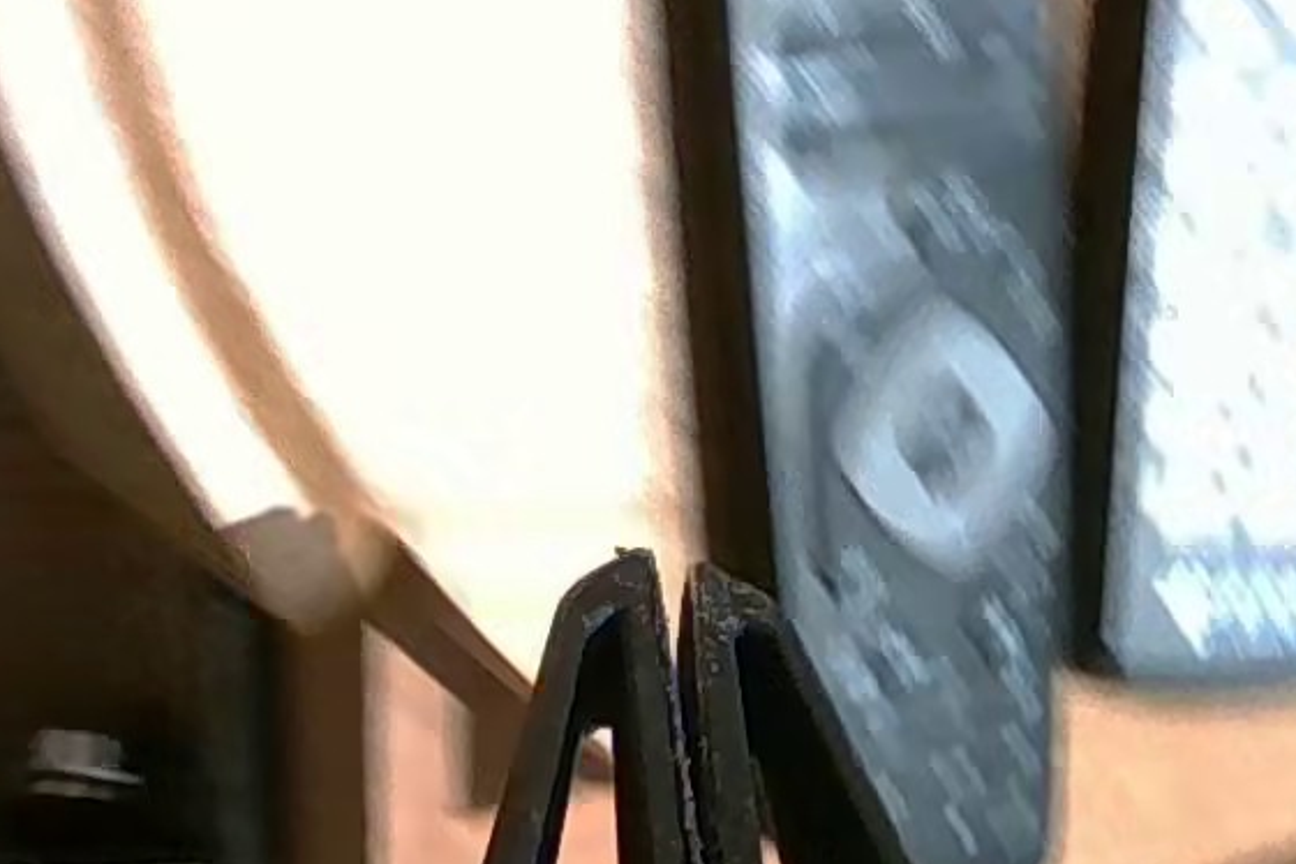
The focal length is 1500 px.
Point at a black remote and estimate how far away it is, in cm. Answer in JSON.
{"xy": [869, 114], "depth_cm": 18.6}
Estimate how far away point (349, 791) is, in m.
0.245
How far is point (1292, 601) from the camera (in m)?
0.231
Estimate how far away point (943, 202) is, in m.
0.192
